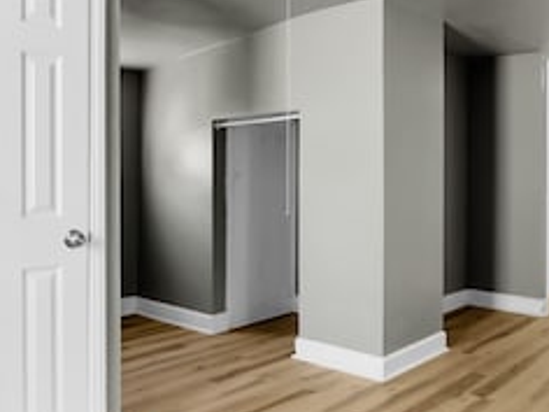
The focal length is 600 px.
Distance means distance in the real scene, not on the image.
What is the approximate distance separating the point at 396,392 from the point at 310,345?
0.76 metres

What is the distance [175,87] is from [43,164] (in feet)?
9.47

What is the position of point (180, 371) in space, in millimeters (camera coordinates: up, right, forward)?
(-1075, -597, 3950)

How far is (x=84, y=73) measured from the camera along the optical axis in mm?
2569

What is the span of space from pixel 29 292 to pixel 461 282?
172 inches

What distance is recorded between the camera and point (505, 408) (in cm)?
321

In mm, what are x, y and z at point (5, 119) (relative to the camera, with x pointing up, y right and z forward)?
(331, -1022, 2363)

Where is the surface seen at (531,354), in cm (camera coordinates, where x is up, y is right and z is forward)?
(-106, 184, 415)

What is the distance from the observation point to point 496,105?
5602 mm

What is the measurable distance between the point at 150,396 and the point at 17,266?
1.42m

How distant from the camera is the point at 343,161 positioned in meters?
3.83

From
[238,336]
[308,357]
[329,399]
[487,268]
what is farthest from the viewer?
[487,268]

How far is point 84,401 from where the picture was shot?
262 cm

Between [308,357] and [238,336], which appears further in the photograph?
[238,336]

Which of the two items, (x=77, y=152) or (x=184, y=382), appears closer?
(x=77, y=152)

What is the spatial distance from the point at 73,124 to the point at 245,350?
2385mm

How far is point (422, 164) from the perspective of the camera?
397cm

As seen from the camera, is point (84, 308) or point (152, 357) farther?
point (152, 357)

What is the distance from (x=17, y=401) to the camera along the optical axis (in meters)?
2.42

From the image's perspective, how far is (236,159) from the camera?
16.7 ft

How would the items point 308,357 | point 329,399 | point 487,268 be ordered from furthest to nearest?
point 487,268 > point 308,357 > point 329,399

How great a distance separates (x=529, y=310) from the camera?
17.6ft

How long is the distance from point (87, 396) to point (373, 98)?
7.51ft
